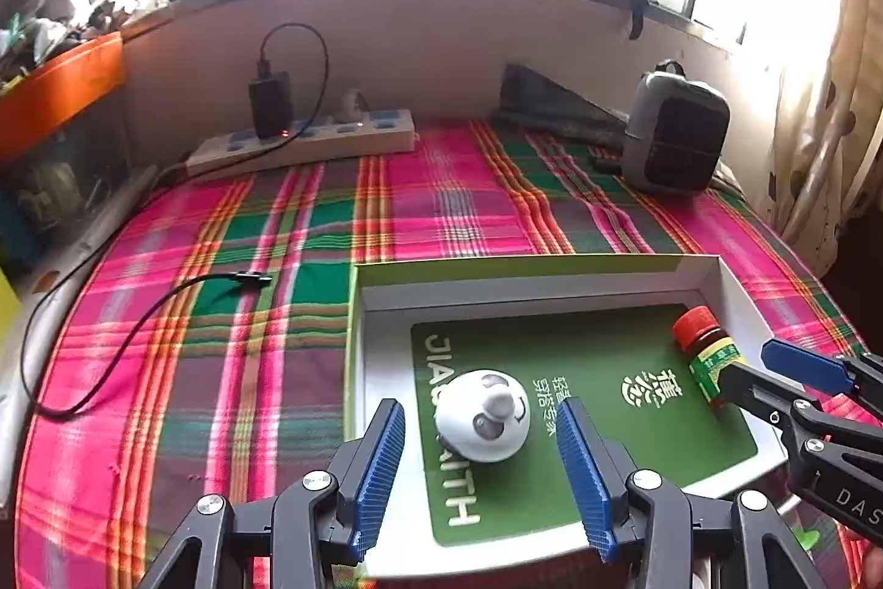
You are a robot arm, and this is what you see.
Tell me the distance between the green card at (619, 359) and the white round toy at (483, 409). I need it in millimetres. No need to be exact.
95 mm
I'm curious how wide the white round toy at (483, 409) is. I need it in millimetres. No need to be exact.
40 mm
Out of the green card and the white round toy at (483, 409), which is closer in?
the white round toy
